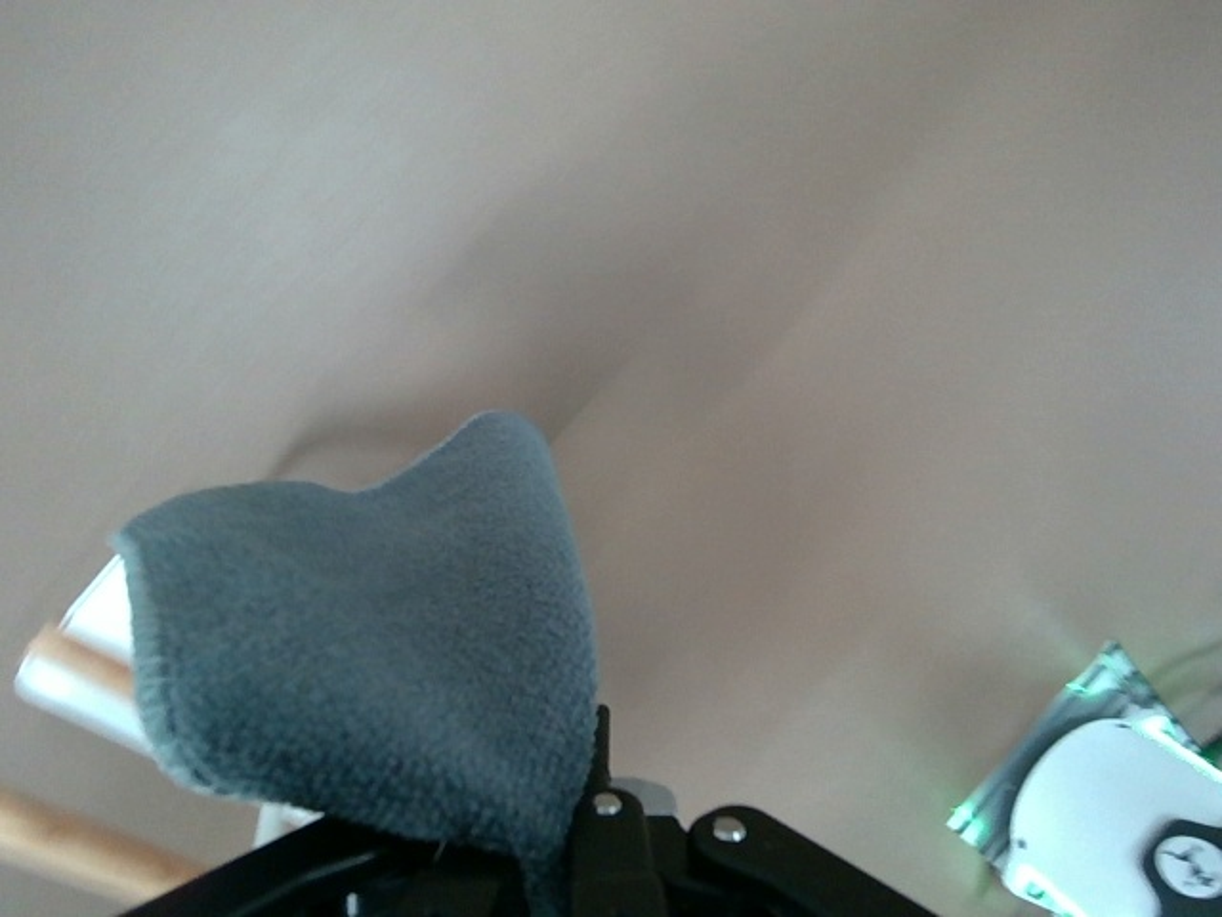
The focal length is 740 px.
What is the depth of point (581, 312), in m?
0.388
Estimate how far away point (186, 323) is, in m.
0.334
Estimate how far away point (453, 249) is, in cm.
36.2
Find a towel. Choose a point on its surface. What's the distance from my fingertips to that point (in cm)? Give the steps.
Where the fingertips would meet: pixel (570, 746), depth ≈ 16.4 cm
Towel: pixel (367, 658), depth ≈ 11.8 cm
Ahead = object depth − fingertip depth = 11.8 − 16.4 = -4.6 cm
Right of the fingertips ≈ -3.0 cm
Down from the fingertips ≈ -3.2 cm
Distance = √(ahead² + right² + down²) = √((-4.6)² + (-3.0)² + (-3.2)²) = 6.4 cm
